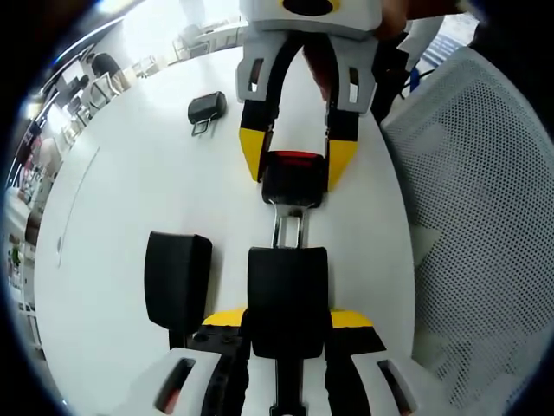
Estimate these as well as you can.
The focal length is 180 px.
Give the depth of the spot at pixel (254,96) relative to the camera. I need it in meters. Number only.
0.111
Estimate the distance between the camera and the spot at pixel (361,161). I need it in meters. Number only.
0.170
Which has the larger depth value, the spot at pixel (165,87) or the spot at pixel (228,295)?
spot at pixel (165,87)
